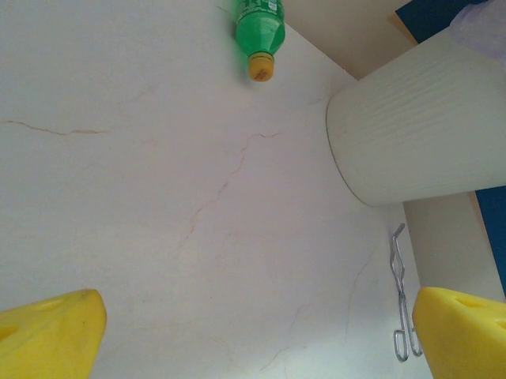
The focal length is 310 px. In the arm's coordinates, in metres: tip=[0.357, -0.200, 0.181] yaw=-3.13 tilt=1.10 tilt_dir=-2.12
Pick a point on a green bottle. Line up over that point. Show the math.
Green bottle: pixel (261, 17)
Going straight down, the gripper lands at: (76, 315)
Offset right in the image ≈ 0.112 m
Offset up in the image ≈ 0.320 m
Image right, in the arm's axes = (cos(yaw), sin(yaw)) = (cos(-3.13), sin(-3.13)) = (-1.000, -0.012)
Image up, in the arm's axes = (-sin(yaw), cos(yaw)) = (0.012, -1.000)
Move = offset right · image right + offset up · image up = 0.112 · (-1.000, -0.012) + 0.320 · (0.012, -1.000) = (-0.108, -0.321) m
Goal = tip + move = (0.357, -0.200) + (-0.108, -0.321) = (0.249, -0.521) m
Length of the move = √((-0.108)² + (-0.321)²) = 0.339 m
Lined up to begin with (within 0.02 m)? 0.339 ≥ 0.02, so no
